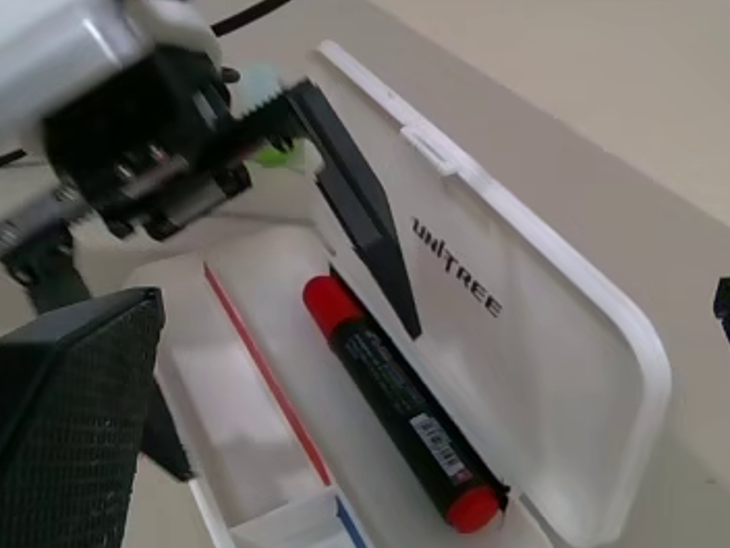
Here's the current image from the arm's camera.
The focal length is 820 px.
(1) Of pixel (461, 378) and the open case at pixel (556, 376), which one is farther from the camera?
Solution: pixel (461, 378)
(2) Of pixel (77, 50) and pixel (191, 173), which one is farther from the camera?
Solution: pixel (191, 173)
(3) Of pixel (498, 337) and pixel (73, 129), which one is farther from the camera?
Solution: pixel (498, 337)
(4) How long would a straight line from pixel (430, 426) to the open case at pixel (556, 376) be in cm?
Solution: 5.2
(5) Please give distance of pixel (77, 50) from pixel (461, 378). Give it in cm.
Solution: 17.5
